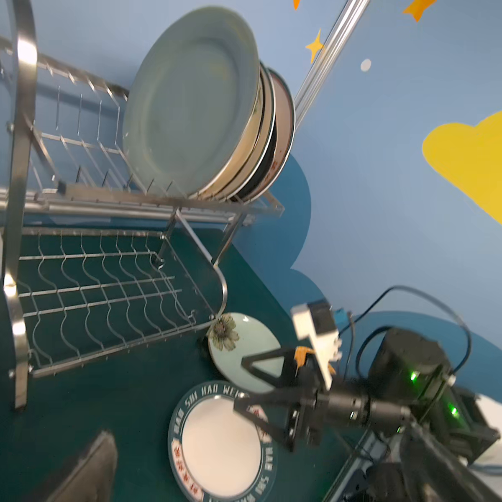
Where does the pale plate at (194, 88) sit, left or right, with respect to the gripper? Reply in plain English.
Left, as far as I can tell.
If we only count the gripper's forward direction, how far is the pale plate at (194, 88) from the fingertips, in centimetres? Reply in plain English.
Estimated 36.3 cm.
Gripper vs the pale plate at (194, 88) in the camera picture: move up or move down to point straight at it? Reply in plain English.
In the picture, up.
